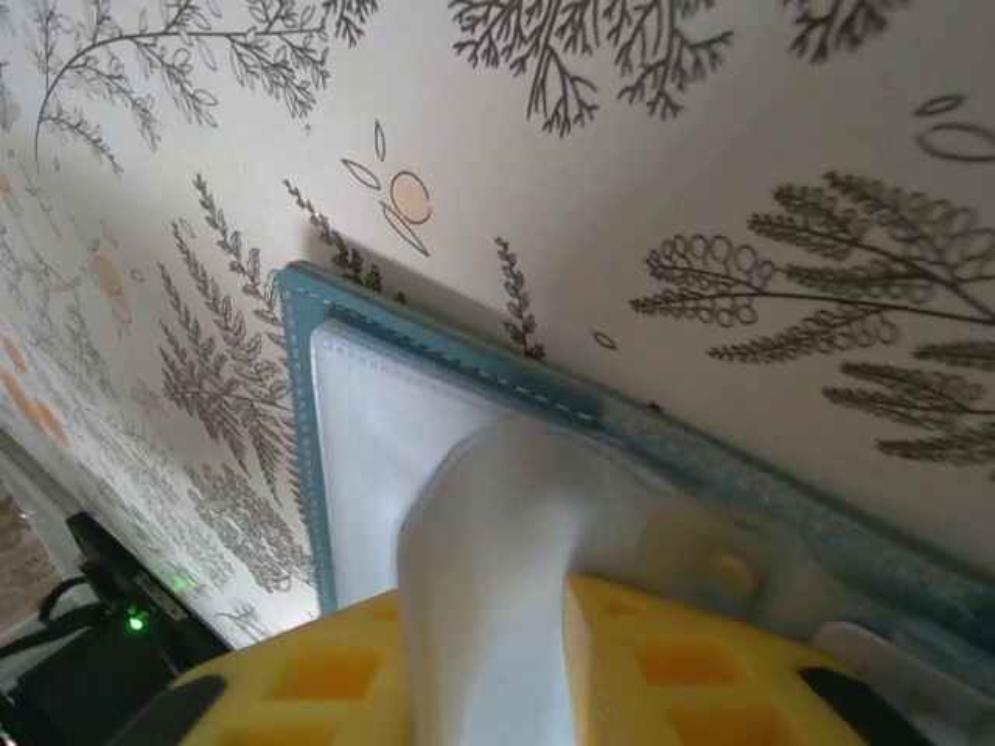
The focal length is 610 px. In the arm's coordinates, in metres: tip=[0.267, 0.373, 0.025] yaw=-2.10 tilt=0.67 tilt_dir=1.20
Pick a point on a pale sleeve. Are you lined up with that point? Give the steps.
Pale sleeve: pixel (482, 513)
Where the gripper would land, going straight down: (518, 593)
Error right in the image ≈ -0.008 m
Error up in the image ≈ 0.012 m
Image right, in the arm's axes = (cos(yaw), sin(yaw)) = (cos(-2.10), sin(-2.10)) = (-0.505, -0.863)
Image up, in the arm's axes = (-sin(yaw), cos(yaw)) = (0.863, -0.505)
Move = error right · image right + error up · image up = -0.008 · (-0.505, -0.863) + 0.012 · (0.863, -0.505) = (0.014, 0.001) m
Goal = tip + move = (0.267, 0.373) + (0.014, 0.001) = (0.281, 0.374) m
Distance to move = √(0.014² + 0.001²) = 0.014 m
Lined up (within 0.02 m)? 0.014 < 0.02, so yes
